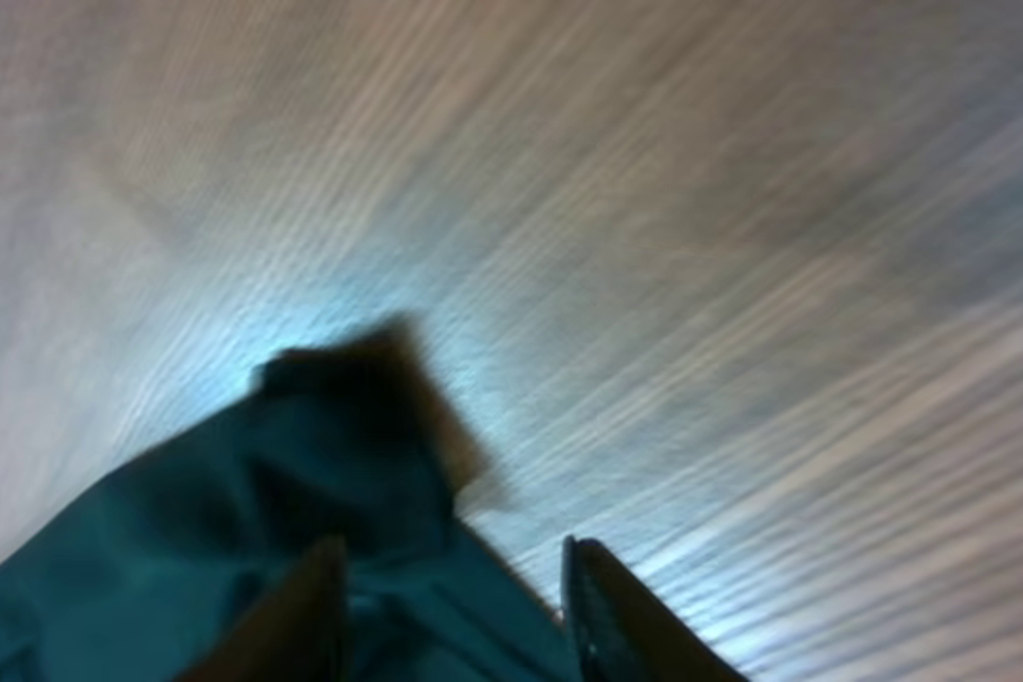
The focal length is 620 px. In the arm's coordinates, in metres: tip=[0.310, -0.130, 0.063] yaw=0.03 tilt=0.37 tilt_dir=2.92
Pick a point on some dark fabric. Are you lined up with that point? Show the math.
Dark fabric: pixel (120, 595)
Where the gripper would land: (572, 384)
Error right in the picture ≈ -0.197 m
Error up in the picture ≈ -0.134 m
Picture right, in the arm's axes = (cos(yaw), sin(yaw)) = (cos(0.03), sin(0.03)) = (1.000, 0.030)
Picture up, in the arm's axes = (-sin(yaw), cos(yaw)) = (-0.030, 1.000)
Move = error right × picture right + error up × picture up = -0.197 × (1.000, 0.030) + (-0.134) × (-0.030, 1.000) = (-0.193, -0.140) m
Goal = tip + move = (0.310, -0.130) + (-0.193, -0.140) = (0.117, -0.270) m
Distance to move = √((-0.193)² + (-0.140)²) = 0.238 m
Lined up (within 0.02 m)? 0.238 ≥ 0.02, so no
